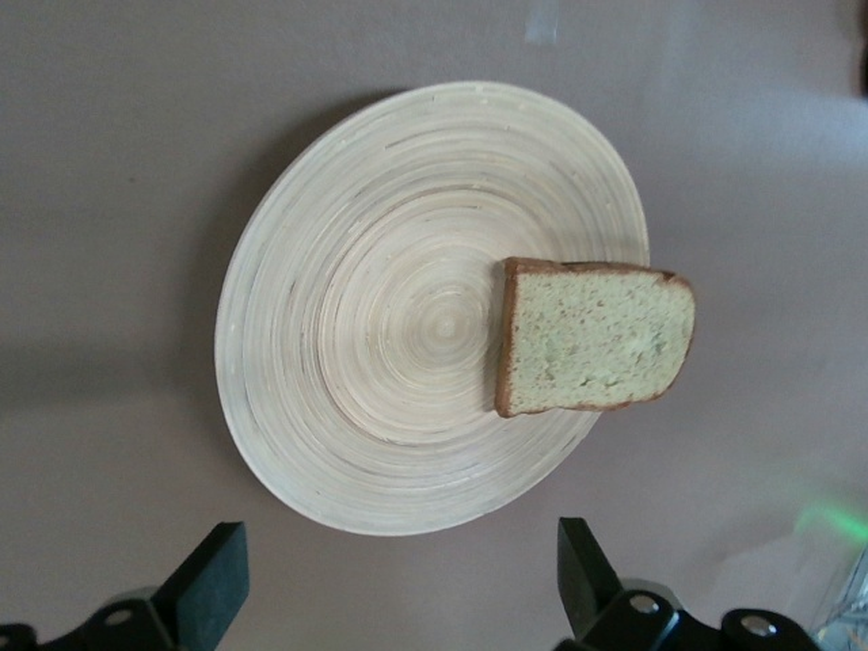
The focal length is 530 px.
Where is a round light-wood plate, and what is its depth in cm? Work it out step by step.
Location: (366, 339)
Edges: (350, 530), (497, 85)
Apparent size = √((497 − 350)² + (530 − 85)²) = 469 px
Actual size ≈ 29.0 cm
Depth = focal length × actual size / apparent size = 530 × 29.0 / 469 = 32.8 cm
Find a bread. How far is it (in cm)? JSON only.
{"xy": [593, 337], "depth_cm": 37.2}
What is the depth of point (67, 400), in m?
0.28
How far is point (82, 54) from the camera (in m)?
0.23
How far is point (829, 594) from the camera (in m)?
0.99
